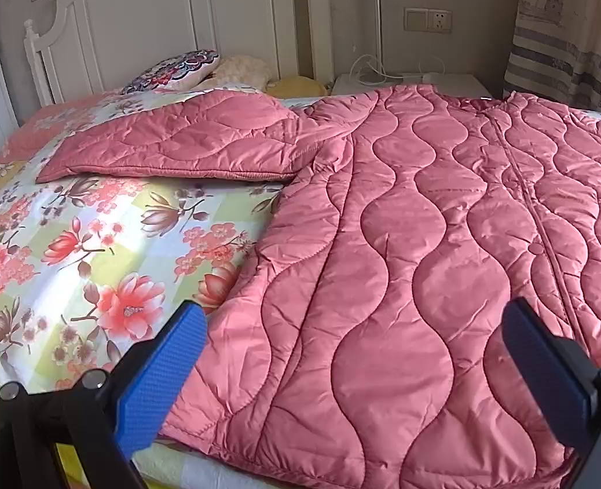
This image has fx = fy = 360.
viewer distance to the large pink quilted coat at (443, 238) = 29.0 centimeters
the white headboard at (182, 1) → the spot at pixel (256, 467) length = 142.7 centimeters
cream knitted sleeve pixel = Not in the image
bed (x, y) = (84, 250)
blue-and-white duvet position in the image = Not in this picture
